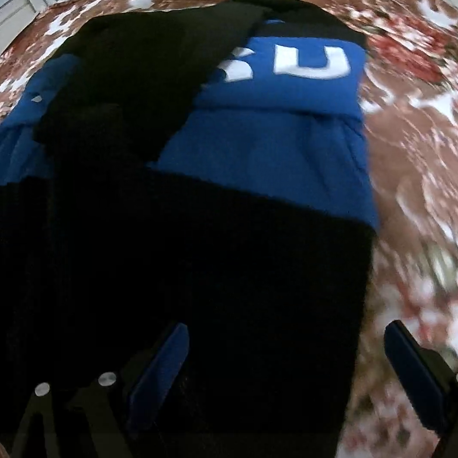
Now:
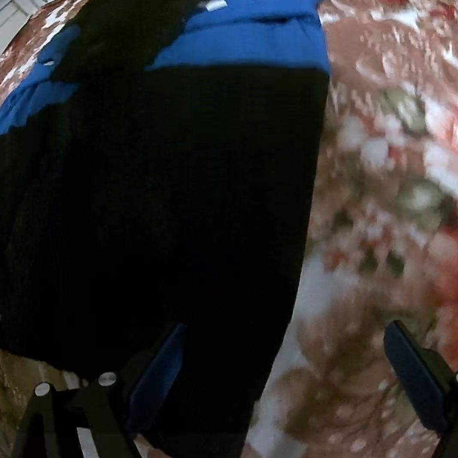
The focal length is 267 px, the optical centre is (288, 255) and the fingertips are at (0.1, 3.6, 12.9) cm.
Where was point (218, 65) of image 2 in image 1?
[240, 186]
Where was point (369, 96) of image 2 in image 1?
[410, 255]
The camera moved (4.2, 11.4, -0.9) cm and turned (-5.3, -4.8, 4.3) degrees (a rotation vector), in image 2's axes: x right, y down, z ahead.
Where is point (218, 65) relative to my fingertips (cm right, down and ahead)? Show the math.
Match in image 1: (240, 186)
Lens distortion: too large to triangulate
Depth: about 19.0 cm
Right of the camera: about -6.3 cm
Down from the camera: about -17.2 cm
Offset = (right, down, depth) - fingertips = (-6.3, -17.2, 19.0) - (0.1, 3.6, 12.9) = (-6.4, -20.8, 6.1) cm
Between the fingers? no
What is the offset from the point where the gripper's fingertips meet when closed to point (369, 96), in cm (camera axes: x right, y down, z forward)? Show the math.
Match in image 1: (410, 255)
Lens distortion: too large to triangulate
Depth: about 20.4 cm
Right of the camera: about 7.4 cm
Down from the camera: about -14.5 cm
Offset = (right, down, depth) - fingertips = (7.4, -14.5, 20.4) - (0.1, 3.6, 12.9) = (7.3, -18.1, 7.5) cm
Between the fingers? no
